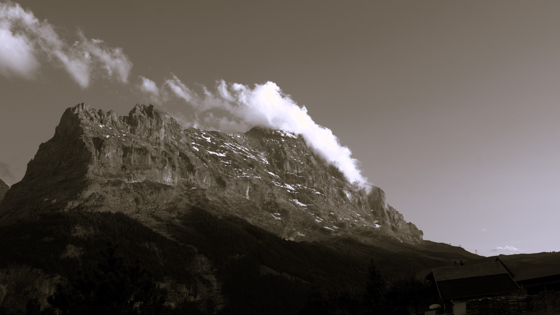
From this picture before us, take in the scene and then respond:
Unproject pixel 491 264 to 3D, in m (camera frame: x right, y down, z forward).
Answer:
(30.02, 15.23, 61.78)

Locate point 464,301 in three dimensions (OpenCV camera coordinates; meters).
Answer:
(23.93, 18.68, 56.47)

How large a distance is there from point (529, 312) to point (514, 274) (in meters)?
32.4

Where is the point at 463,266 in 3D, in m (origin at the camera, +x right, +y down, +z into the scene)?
(25.92, 15.43, 61.75)

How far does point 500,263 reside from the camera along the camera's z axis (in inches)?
2490

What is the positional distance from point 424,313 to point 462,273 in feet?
25.7

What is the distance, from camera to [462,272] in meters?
60.6

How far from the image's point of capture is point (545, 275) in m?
58.3

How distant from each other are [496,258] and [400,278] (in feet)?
51.1

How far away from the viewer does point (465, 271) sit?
200ft

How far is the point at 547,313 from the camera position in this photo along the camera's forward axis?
35.6 meters

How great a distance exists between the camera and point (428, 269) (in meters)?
71.6

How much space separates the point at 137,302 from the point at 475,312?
118ft

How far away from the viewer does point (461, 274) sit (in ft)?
198

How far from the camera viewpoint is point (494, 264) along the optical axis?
62.0m

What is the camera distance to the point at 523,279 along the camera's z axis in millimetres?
60844
